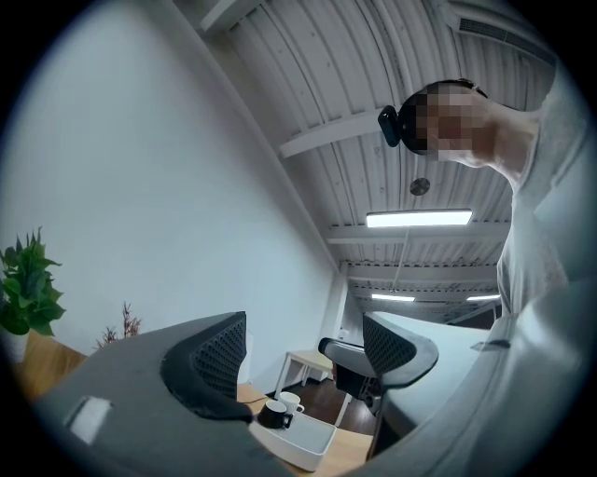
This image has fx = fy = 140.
**does the point at (258, 175) exceed 0.84 m in distance from the camera
[A] No
[B] Yes**
B

**Estimate the real-world distance between the point at (371, 194) and the point at (308, 220).
[A] 1.68 m
[B] 0.57 m
[C] 0.98 m**
C

**For the point at (227, 206) and the point at (371, 194), which is farther from the camera?
[A] the point at (371, 194)
[B] the point at (227, 206)**
A

**whats closer to the camera the point at (246, 150) or the point at (377, 244)
[A] the point at (246, 150)
[B] the point at (377, 244)**
A

